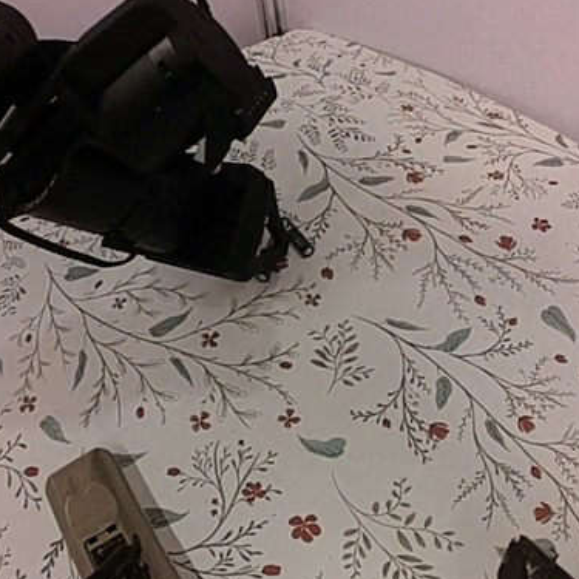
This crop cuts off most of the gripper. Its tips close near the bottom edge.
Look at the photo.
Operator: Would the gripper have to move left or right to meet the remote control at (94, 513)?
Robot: left
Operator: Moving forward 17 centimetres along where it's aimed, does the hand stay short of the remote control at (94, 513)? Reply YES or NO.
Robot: NO
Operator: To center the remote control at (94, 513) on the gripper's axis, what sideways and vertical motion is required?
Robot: left: 12.0 centimetres, then down: 12.4 centimetres
